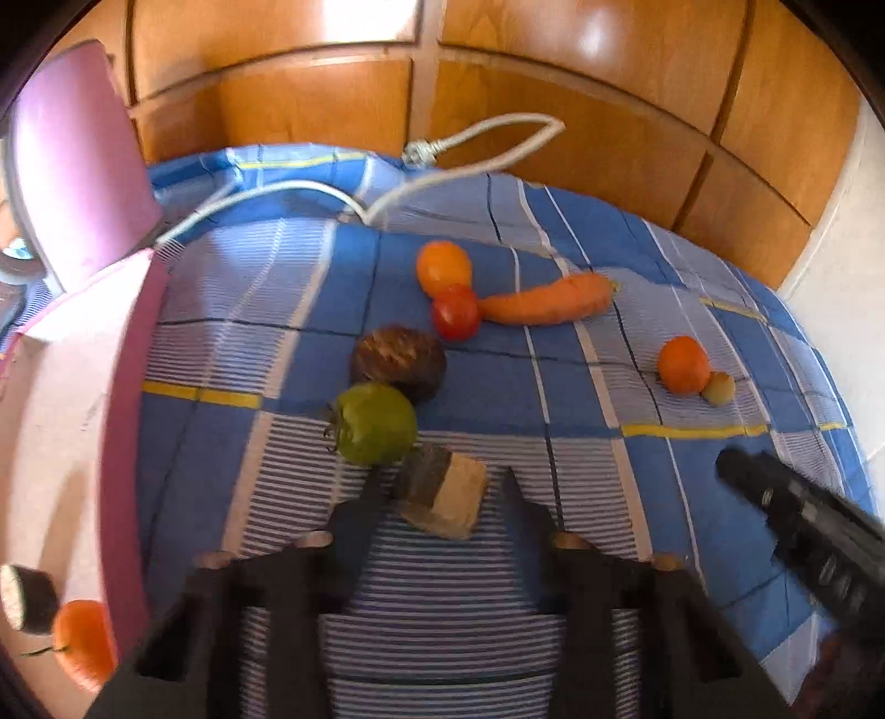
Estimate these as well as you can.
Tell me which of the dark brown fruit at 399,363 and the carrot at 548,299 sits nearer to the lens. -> dark brown fruit
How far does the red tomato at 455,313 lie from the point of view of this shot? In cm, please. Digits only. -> 17.0
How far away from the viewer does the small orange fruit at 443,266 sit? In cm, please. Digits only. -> 18.5
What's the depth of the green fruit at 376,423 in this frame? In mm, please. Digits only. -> 117
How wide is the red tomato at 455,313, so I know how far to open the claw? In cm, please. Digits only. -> 2.5
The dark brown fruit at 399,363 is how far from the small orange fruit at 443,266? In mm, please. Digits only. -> 75
